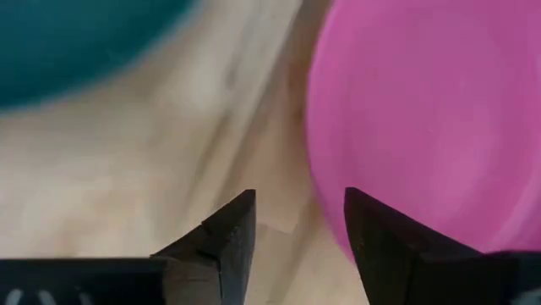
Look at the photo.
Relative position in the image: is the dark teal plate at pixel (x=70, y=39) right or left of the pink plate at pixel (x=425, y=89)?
left
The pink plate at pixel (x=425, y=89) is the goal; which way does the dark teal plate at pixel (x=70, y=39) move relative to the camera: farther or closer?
farther
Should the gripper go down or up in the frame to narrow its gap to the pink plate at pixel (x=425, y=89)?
up
